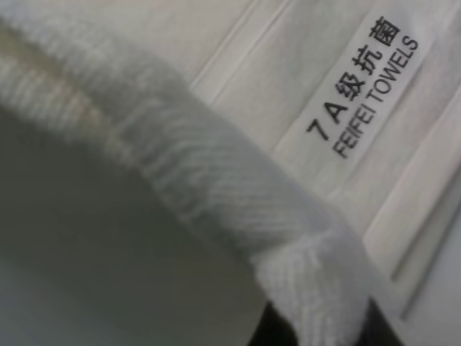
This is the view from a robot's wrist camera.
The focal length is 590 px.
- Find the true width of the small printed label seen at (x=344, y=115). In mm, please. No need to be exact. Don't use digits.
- Thirty-one millimetres
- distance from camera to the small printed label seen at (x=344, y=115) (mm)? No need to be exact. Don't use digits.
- Two hundred forty-three millimetres
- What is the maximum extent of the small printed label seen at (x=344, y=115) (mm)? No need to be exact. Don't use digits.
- Eighty millimetres
